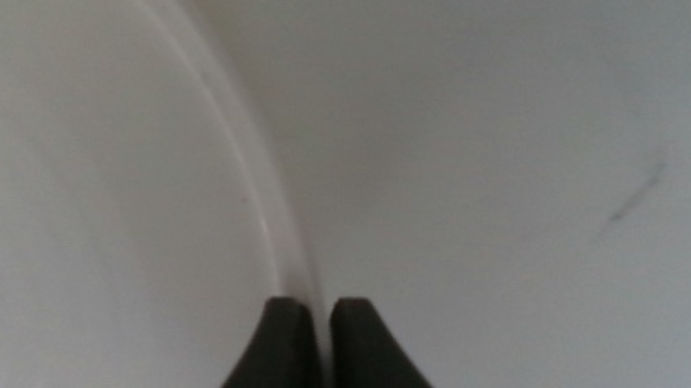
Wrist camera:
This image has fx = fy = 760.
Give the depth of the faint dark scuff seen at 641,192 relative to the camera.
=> 17.0 cm
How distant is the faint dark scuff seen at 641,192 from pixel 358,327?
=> 8.8 cm
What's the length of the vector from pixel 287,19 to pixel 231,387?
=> 9.2 cm
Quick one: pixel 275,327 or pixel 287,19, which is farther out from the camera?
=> Pixel 287,19
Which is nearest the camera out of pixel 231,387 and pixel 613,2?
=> Pixel 231,387
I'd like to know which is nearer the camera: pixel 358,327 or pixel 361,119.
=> Pixel 358,327
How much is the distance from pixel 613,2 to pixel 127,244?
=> 10.8 cm
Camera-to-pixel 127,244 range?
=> 14.2 cm
